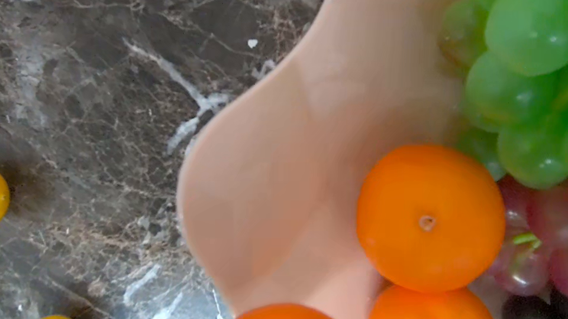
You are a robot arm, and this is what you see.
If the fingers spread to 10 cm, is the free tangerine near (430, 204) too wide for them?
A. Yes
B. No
B. No
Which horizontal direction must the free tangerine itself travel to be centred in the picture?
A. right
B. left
B. left
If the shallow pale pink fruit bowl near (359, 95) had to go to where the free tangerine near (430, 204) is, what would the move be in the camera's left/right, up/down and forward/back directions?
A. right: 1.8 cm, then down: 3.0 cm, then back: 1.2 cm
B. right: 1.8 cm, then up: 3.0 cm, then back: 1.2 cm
A. right: 1.8 cm, then down: 3.0 cm, then back: 1.2 cm
